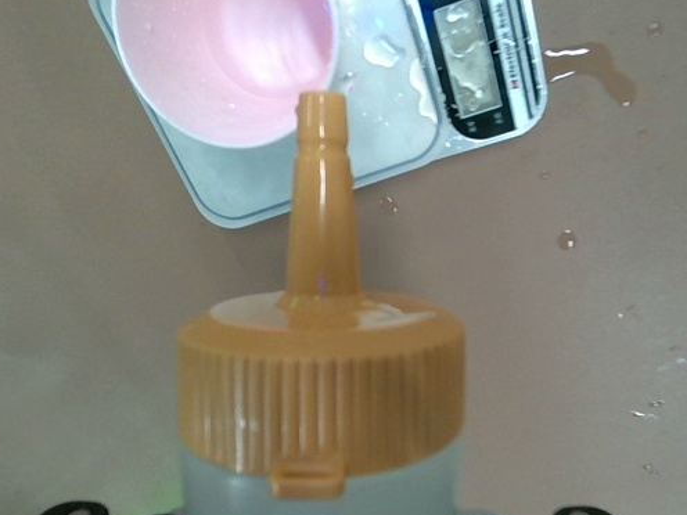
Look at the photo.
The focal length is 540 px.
Range to the spot at pixel (107,194)?
[1] 145.6 centimeters
[2] 71.7 centimeters
[3] 17.4 centimeters
[4] 35.3 centimeters
4
Report the depth value at the spot at pixel (133,89).
[1] 32.1 centimeters
[2] 15.9 centimeters
[3] 7.9 centimeters
[4] 64.7 centimeters
1
How far does the spot at pixel (323,69) lie from the point of view of this shot?
[1] 25.9 centimeters
[2] 37.6 centimeters
1
What's the distance from my viewpoint to the spot at pixel (272,314)?
[1] 30.3 centimeters
[2] 17.0 centimeters
1
Quick one: depth of the spot at pixel (208,110)?
[1] 2.0 centimeters
[2] 21.4 centimeters
[3] 9.8 centimeters
[4] 4.4 centimeters
2
Say the depth of the spot at pixel (496,258).
[1] 63.1 centimeters
[2] 117.6 centimeters
[3] 18.1 centimeters
[4] 33.8 centimeters
4
Find the depth of the spot at pixel (146,238).
[1] 67.2 centimeters
[2] 36.4 centimeters
2
How far apart, point to point, are the spot at pixel (107,194) and the spot at pixel (133,89)?
[1] 3.6 centimeters
[2] 7.1 centimeters
[3] 14.1 centimeters
[4] 27.9 centimeters
2
